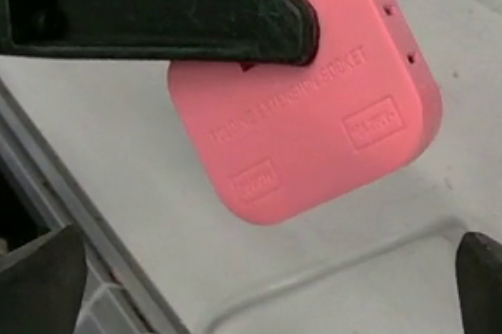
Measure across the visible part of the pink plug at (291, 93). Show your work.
True size: about 6.6 cm
Endpoints: (192, 142), (411, 35)
Size in the image = sqrt((411 - 192)^2 + (142 - 35)^2) = 244 px
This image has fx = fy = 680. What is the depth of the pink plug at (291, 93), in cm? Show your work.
Distance from the camera = focal length * true size / size in the image = 680 * 6.6 / 244 = 18.4 cm
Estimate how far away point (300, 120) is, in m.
0.17
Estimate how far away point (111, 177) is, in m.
0.45
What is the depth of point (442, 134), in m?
0.34
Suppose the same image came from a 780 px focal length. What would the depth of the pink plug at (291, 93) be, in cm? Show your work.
Distance from the camera = focal length * true size / size in the image = 780 * 6.6 / 244 = 21.1 cm
